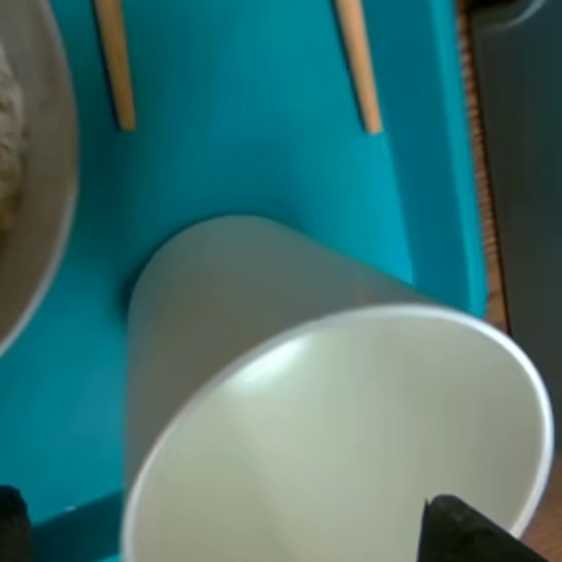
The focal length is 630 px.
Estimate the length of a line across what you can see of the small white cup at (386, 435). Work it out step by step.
Actual size ≈ 7.5 cm
Endpoints: (124, 427), (554, 441)
Size in pixels = √((554 − 124)² + (441 − 427)²) = 430 px
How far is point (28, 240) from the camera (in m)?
0.13
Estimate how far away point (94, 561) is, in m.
0.19
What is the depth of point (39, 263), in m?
0.12
